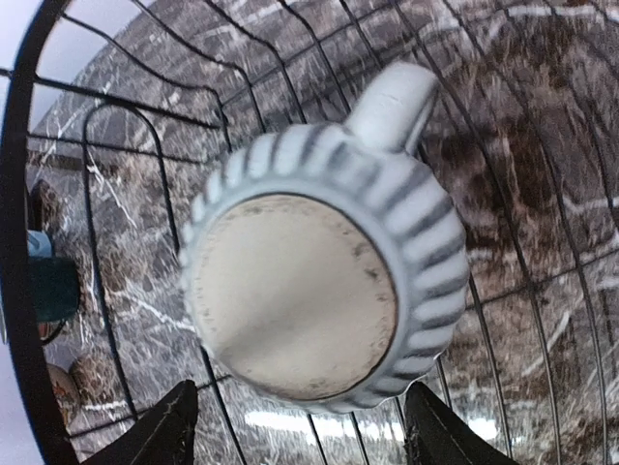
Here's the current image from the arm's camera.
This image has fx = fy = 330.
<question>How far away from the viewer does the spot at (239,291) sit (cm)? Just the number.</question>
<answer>8.6</answer>
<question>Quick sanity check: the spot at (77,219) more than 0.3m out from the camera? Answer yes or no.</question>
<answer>Yes.</answer>
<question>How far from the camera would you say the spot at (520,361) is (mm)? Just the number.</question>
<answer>139</answer>
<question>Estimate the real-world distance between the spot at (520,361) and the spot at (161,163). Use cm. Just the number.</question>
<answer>30.2</answer>
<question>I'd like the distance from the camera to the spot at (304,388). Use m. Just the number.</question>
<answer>0.083</answer>
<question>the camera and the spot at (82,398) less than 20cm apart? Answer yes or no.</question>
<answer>No.</answer>
